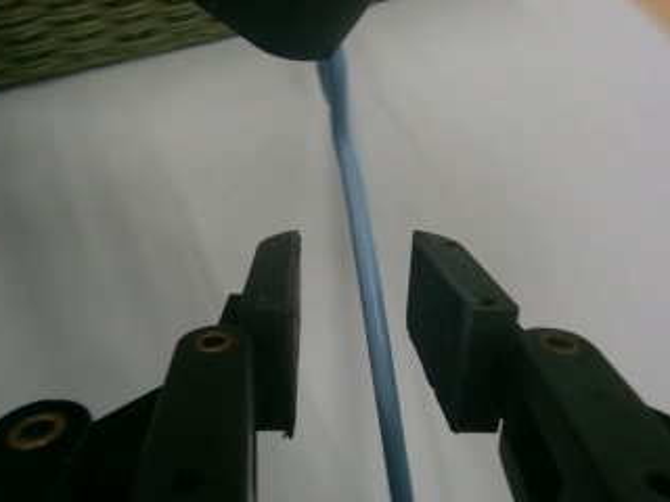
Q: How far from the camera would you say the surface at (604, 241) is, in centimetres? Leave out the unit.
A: 23.5
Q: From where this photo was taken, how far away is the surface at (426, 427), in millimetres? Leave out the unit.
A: 189
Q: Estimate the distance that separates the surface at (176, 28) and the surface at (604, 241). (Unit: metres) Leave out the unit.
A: 0.259
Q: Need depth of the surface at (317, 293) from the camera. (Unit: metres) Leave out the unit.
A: 0.210
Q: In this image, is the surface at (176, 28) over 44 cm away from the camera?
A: no
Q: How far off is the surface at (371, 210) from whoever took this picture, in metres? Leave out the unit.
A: 0.232
